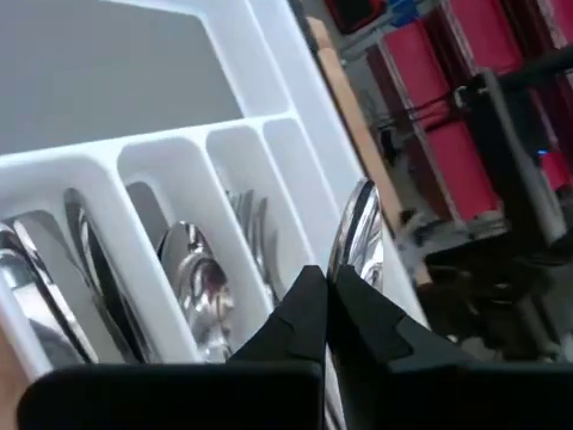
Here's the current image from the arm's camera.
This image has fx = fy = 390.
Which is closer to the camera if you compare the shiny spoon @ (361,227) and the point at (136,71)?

the shiny spoon @ (361,227)

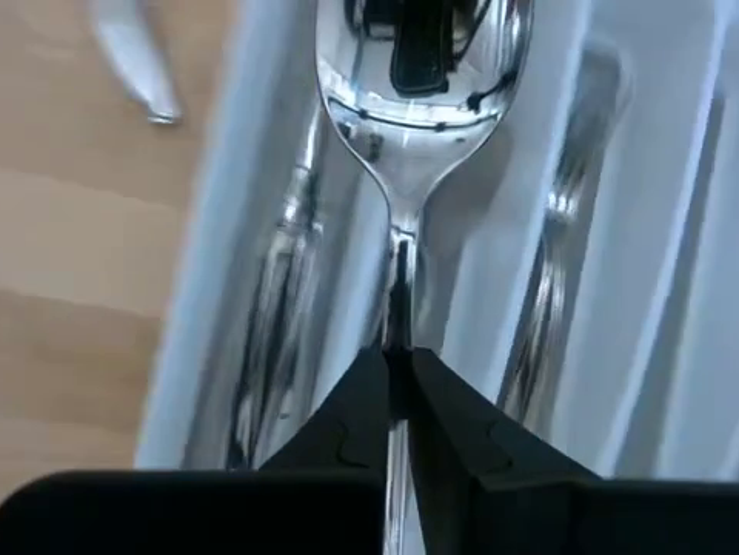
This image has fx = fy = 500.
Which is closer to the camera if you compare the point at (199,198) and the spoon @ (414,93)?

the spoon @ (414,93)

